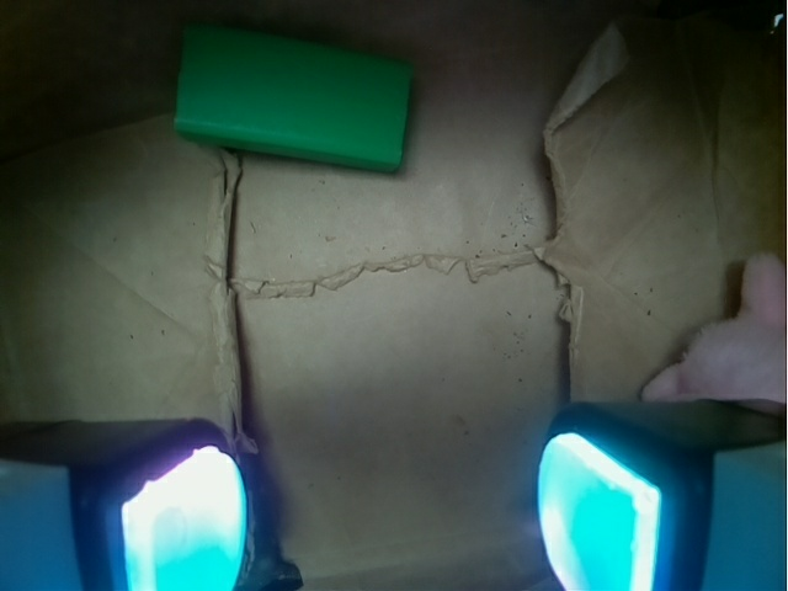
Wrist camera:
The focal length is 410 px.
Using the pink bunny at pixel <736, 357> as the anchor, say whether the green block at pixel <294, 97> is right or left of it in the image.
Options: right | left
left
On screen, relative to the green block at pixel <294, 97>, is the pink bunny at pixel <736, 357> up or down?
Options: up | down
down
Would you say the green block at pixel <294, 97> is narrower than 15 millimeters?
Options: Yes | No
No
